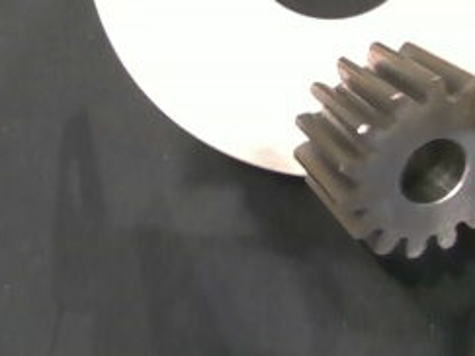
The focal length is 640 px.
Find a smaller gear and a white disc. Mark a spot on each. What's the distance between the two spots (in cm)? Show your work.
Smaller gear: pixel (391, 157), depth ≈ 13.4 cm
White disc: pixel (225, 55), depth ≈ 18.0 cm
Offset across the image ≈ 4.1 cm
Depth offset = 18.0 - 13.4 = 4.6 cm
Total distance = sqrt(offset across the image^2 + depth offset^2) = sqrt(4.1^2 + 4.6^2) = 6.2 cm
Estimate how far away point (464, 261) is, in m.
0.18
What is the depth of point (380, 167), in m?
0.14
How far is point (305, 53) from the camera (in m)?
0.18
